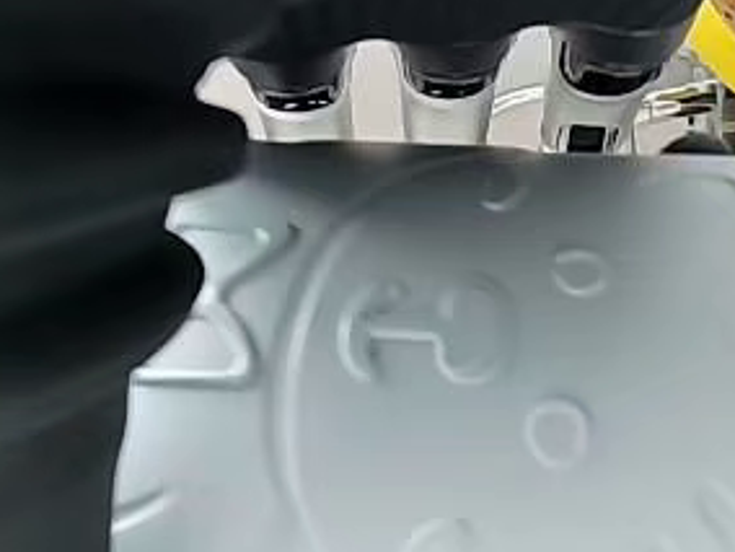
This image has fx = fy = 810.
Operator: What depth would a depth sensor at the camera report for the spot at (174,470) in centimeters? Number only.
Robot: 8.8
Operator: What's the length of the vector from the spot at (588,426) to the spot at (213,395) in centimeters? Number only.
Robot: 4.1
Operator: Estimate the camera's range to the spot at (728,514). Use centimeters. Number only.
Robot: 7.8
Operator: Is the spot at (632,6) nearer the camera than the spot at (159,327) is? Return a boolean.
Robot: False
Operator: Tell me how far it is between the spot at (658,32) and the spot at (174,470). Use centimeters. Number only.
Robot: 7.8
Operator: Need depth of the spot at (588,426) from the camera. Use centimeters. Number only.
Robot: 8.4
